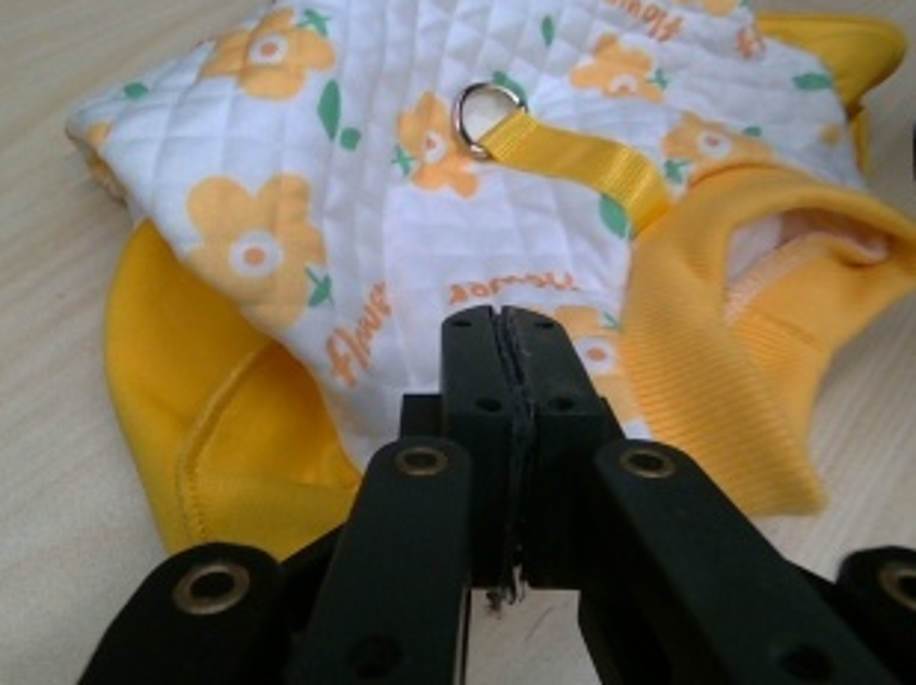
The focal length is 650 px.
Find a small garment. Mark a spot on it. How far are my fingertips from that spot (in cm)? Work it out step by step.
Where the fingertips would meet: pixel (496, 372), depth ~ 11.4 cm
Small garment: pixel (330, 232), depth ~ 11.3 cm
Forward = object depth - fingertip depth = 11.3 - 11.4 = -0.1 cm
Right of the fingertips ~ -2.9 cm
Down from the fingertips ~ -2.4 cm
Total distance = sqrt(forward**2 + right**2 + down**2) = sqrt((-0.1)**2 + (-2.9)**2 + (-2.4)**2) = 3.8 cm
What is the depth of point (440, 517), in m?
0.062
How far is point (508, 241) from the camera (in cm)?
14.3
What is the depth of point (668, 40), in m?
0.198
